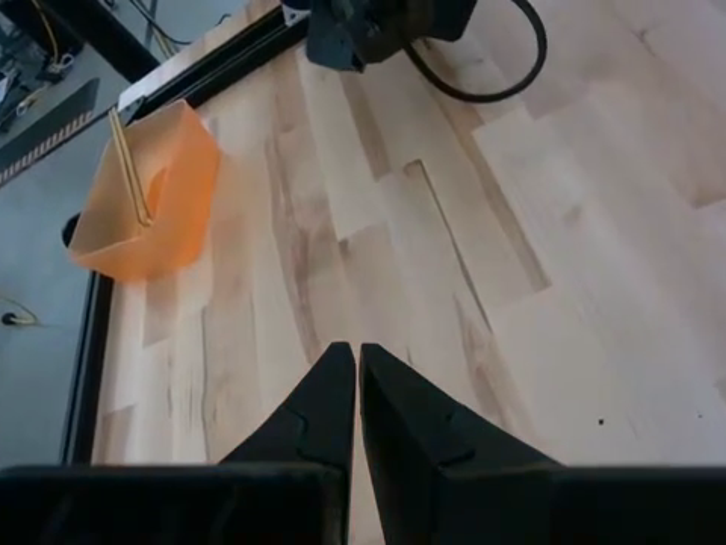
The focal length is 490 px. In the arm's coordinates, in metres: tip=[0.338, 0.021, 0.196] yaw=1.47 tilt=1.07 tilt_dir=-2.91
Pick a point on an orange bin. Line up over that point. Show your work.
Orange bin: at (161, 226)
Going straight down, the gripper lands at: (530, 513)
Error right in the picture: about -0.252 m
Error up in the picture: about 0.256 m
Picture right, in the arm's axes = (cos(yaw), sin(yaw)) = (cos(1.47), sin(1.47)) = (0.101, 0.995)
Picture up, in the arm's axes = (-sin(yaw), cos(yaw)) = (-0.995, 0.101)
Move = error right * picture right + error up * picture up = -0.252 * (0.101, 0.995) + 0.256 * (-0.995, 0.101) = (-0.280, -0.225) m
Goal = tip + move = (0.338, 0.021) + (-0.280, -0.225) = (0.058, -0.204) m
Distance to move = sqrt((-0.280)^2 + (-0.225)^2) = 0.359 m
Lined up before moving (within 0.02 m)? 0.359 >= 0.02, so no
